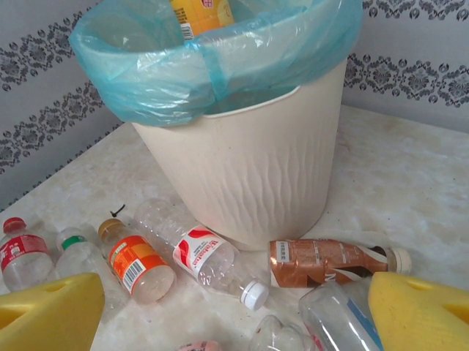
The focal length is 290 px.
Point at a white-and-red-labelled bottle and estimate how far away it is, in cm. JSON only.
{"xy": [204, 254], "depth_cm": 35.1}
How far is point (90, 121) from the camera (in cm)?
73.0
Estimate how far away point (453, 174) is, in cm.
42.8
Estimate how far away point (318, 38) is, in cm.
19.6
